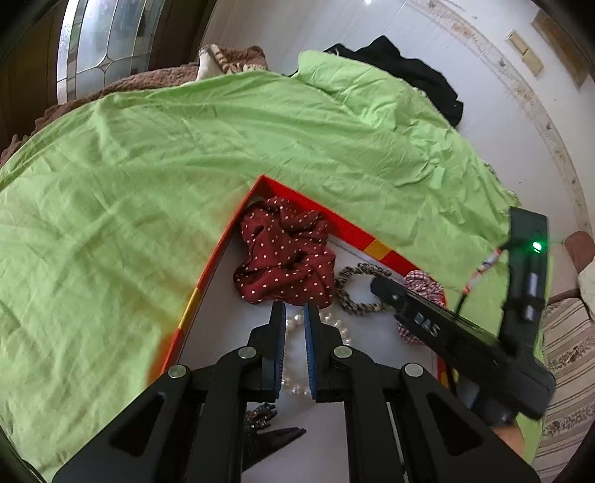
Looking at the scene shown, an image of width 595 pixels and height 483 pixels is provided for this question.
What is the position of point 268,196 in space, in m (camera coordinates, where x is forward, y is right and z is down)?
(0.190, -0.024, -0.044)

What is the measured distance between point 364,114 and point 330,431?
0.541 m

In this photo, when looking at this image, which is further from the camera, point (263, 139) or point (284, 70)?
point (284, 70)

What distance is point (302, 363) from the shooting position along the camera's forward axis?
0.481ft

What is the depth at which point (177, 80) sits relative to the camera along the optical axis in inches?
12.32

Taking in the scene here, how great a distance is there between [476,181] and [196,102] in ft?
1.992

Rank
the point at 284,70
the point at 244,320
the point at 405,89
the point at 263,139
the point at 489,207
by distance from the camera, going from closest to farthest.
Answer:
the point at 244,320
the point at 263,139
the point at 405,89
the point at 489,207
the point at 284,70

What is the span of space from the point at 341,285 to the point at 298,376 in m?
0.088

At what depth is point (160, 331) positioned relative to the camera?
0.113 meters

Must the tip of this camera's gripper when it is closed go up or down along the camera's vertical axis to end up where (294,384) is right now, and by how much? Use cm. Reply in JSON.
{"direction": "down", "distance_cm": 5.6}

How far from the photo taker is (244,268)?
15.3cm

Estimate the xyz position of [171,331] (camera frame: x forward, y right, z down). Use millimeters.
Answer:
(117, -75, 50)

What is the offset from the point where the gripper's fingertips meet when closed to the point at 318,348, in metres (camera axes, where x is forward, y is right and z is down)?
(-0.047, 0.009, 0.004)

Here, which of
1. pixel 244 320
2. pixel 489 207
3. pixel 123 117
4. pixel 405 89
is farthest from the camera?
pixel 489 207

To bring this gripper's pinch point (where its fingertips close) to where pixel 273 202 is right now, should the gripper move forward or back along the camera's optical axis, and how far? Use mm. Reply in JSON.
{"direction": "forward", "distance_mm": 44}

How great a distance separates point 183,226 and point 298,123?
0.851 ft

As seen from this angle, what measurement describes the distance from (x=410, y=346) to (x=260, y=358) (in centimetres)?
19.7

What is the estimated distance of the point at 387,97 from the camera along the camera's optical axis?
390mm

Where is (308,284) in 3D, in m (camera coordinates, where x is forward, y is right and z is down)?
(0.157, 0.008, 0.025)

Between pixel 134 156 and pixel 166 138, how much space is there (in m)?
0.047

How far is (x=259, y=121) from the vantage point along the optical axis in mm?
297

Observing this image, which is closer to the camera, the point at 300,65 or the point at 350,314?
the point at 350,314

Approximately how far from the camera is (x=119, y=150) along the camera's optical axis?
151mm

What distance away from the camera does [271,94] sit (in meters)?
0.329

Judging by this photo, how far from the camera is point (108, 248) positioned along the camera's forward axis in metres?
0.116

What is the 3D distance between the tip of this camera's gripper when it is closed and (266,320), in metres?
0.033
